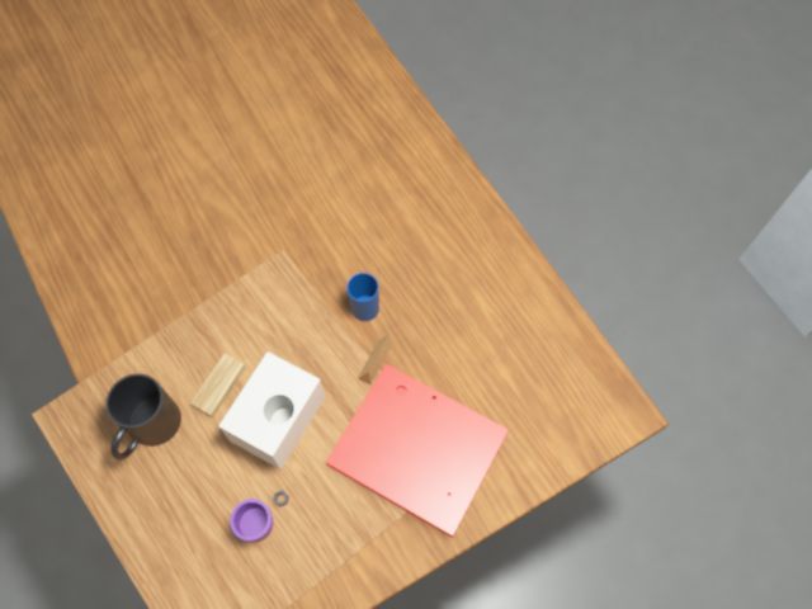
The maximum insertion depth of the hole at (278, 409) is 0.064 m.
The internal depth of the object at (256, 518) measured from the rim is 0.033 m.
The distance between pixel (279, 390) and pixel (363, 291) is 0.216 m.
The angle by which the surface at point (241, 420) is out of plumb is 90 deg.
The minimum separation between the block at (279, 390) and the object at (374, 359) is 0.054 m.
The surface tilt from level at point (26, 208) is 0 deg.
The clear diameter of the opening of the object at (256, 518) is 0.045 m.
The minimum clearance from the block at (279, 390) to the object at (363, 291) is 0.128 m.
